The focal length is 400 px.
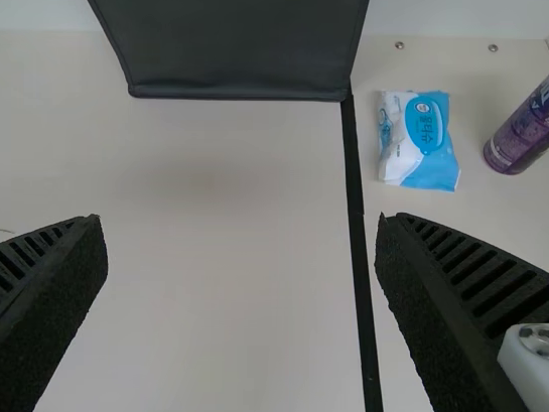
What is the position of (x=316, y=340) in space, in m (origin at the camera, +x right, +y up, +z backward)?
(0.044, -0.140, -0.415)

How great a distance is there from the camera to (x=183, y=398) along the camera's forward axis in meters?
0.39

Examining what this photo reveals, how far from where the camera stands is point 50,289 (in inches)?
3.25

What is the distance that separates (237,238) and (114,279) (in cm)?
14.3

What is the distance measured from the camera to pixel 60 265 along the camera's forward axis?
87mm

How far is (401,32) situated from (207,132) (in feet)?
1.10

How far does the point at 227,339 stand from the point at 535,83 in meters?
0.55

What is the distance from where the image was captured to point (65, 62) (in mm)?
560

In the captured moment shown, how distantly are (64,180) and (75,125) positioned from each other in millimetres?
83

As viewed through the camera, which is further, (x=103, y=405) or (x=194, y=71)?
(x=194, y=71)

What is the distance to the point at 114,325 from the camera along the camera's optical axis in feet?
1.36

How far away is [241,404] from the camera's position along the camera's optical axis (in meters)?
0.39

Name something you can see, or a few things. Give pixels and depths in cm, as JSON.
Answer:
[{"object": "purple can", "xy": [536, 125], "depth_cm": 41.7}, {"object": "wipes pack", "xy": [417, 140], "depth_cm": 45.4}]

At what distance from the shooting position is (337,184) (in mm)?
490

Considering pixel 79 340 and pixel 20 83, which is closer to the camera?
pixel 79 340

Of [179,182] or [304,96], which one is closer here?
[179,182]

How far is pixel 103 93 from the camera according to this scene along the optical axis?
0.54 m

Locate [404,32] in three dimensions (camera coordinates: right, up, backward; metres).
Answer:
(0.198, 0.264, -0.596)
